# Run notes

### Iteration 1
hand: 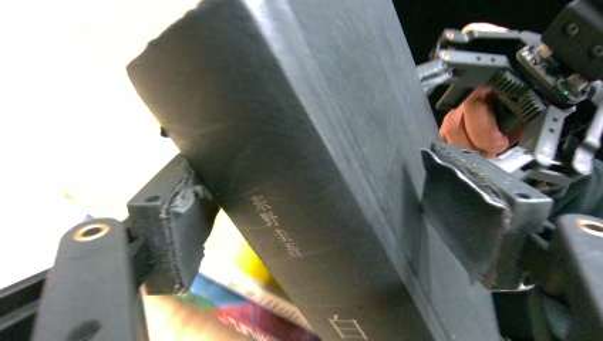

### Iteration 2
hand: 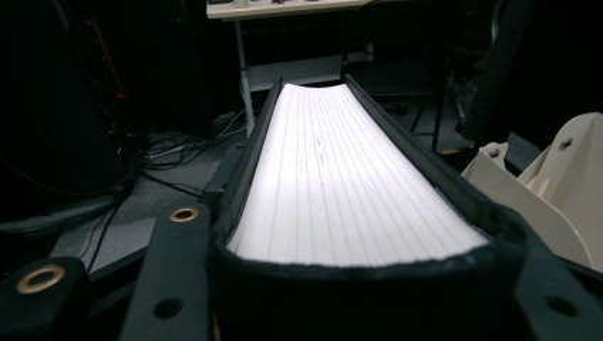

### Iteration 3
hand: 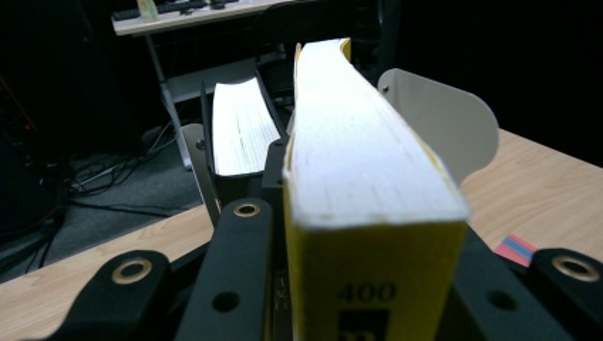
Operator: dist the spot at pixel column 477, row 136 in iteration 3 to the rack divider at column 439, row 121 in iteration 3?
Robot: It comes to 4.4 cm.
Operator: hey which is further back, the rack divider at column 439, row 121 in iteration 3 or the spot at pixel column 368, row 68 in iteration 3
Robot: It would be the spot at pixel column 368, row 68 in iteration 3.
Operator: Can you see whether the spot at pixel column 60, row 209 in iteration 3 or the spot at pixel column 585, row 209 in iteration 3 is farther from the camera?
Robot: The spot at pixel column 60, row 209 in iteration 3 lies farther out.
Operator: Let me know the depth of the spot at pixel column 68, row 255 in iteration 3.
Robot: The depth is 124.0 cm.
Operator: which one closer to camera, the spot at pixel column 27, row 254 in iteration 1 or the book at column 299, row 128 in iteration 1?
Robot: The book at column 299, row 128 in iteration 1 is the nearer one.
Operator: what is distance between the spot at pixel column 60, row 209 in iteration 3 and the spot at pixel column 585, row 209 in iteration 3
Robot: They're about 174.2 cm apart.
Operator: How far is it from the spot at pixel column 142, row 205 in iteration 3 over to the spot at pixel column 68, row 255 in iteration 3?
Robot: Just about 33.8 cm.
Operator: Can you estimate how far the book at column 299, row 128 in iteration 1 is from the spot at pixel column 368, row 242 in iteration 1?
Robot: About 3.3 cm.
